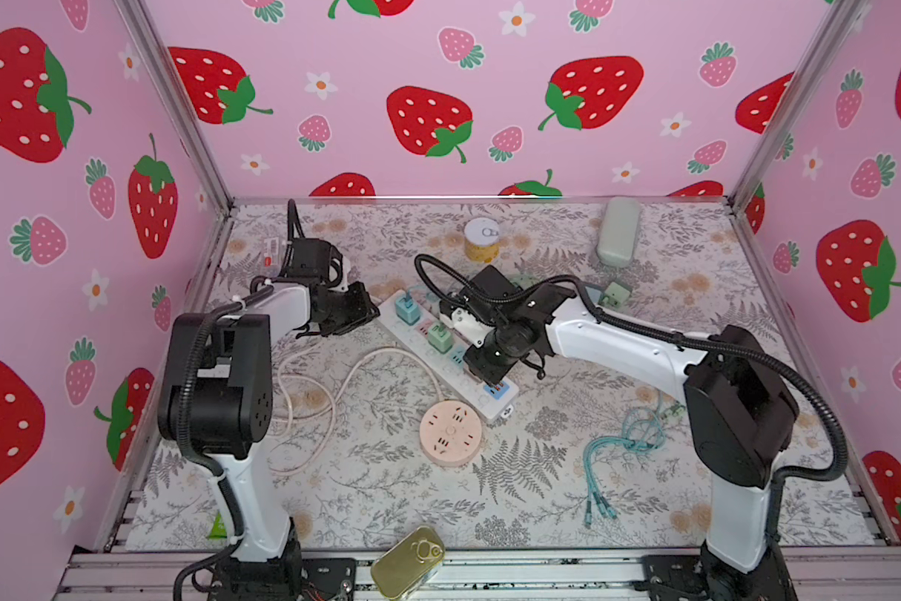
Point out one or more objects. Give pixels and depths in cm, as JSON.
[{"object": "pale green glasses case", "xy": [619, 225], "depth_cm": 116.2}, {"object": "round pink power socket", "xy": [451, 432], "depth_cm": 87.3}]
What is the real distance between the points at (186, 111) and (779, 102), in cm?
117.6
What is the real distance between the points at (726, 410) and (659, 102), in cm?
77.3
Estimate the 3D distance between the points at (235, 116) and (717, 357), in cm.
98.5
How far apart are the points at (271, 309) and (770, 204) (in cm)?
107.6
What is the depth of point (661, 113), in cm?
111.6
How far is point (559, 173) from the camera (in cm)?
123.0
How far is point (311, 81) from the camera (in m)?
1.051
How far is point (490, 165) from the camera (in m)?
1.207
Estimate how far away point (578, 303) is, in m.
0.642
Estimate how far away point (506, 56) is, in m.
1.012
